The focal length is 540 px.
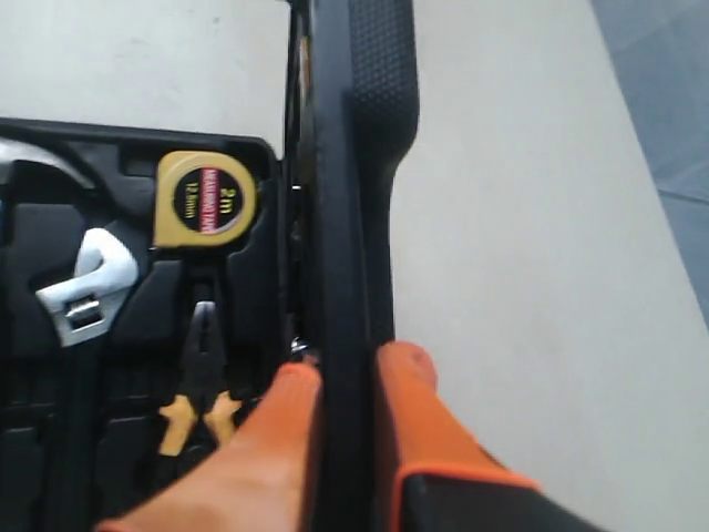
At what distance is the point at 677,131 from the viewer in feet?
1.643

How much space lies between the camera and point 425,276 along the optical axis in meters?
0.372

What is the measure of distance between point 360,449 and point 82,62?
297mm

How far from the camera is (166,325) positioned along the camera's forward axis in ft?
0.733

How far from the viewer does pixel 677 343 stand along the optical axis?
0.449 metres

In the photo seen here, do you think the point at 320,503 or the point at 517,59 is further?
the point at 517,59

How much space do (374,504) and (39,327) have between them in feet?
0.538

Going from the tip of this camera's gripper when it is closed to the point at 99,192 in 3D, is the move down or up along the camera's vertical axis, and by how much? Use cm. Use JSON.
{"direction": "up", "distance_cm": 5.3}

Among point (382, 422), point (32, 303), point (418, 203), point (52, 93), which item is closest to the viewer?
point (382, 422)

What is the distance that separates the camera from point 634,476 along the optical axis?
0.403 m

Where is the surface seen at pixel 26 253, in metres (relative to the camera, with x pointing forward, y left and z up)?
(0.212, 0.126, -0.004)

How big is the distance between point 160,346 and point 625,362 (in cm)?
35.3

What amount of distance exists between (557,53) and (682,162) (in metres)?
0.158

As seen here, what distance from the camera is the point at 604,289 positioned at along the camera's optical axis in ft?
1.403

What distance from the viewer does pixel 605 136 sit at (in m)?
0.465

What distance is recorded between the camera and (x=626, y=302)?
0.434 meters

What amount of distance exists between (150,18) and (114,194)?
161mm

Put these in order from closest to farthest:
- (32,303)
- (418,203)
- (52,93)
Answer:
(32,303) → (52,93) → (418,203)

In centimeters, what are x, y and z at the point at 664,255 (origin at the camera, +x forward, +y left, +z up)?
(46.1, -26.0, -1.0)

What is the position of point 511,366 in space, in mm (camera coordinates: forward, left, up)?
(380, -110, -85)

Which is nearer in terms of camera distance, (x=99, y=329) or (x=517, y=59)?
(x=99, y=329)

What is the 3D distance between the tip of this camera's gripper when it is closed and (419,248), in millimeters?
261

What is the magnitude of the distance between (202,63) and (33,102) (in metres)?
0.096

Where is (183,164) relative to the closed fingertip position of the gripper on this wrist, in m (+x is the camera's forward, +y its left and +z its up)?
(0.112, 0.071, 0.066)

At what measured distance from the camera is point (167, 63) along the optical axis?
12.98 inches

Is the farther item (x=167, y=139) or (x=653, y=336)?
(x=653, y=336)

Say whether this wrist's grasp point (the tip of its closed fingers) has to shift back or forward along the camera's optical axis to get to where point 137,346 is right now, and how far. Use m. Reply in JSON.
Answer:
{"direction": "forward", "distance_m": 0.099}
